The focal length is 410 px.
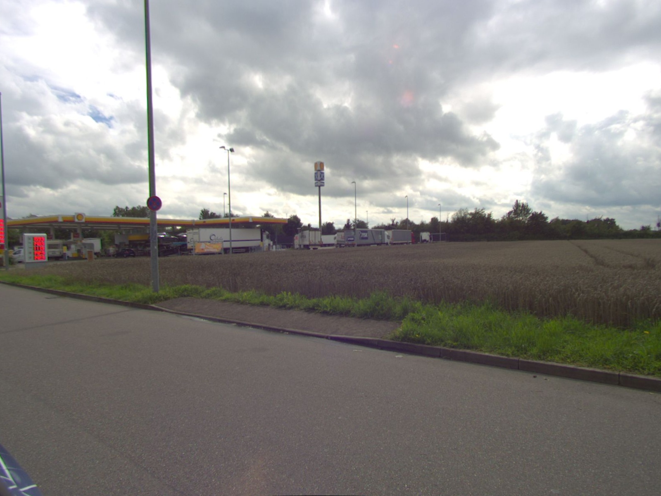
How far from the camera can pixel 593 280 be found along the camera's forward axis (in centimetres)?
795

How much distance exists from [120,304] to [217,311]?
394 cm

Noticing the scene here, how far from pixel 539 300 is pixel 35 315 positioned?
1121 centimetres

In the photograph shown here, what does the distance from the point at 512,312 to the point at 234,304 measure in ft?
20.3

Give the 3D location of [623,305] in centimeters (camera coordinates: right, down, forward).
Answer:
(416, 79, 595)

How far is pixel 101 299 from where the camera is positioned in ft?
40.2

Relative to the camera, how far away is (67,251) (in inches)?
2231

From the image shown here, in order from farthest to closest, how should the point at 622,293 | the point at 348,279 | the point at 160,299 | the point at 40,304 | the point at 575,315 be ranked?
the point at 40,304, the point at 160,299, the point at 348,279, the point at 575,315, the point at 622,293

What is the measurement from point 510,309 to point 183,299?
26.8 feet

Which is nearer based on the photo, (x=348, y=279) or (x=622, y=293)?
(x=622, y=293)

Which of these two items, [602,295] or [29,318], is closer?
[602,295]

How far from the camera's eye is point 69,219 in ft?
171

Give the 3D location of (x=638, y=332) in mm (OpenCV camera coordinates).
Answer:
(4064, 1078, 5529)

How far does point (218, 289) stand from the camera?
11125 mm

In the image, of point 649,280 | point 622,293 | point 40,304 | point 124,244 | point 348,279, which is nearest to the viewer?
point 622,293

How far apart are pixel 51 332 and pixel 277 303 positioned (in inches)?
174

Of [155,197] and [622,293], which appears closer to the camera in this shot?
[622,293]

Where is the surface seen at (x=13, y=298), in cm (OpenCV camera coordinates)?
(-1136, 175, 1452)

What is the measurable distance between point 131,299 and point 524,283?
990 centimetres

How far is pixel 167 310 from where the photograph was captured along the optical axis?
1005cm

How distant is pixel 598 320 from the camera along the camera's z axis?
606 centimetres

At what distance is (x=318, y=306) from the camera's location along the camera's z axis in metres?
8.51

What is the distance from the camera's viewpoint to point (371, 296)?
27.4ft
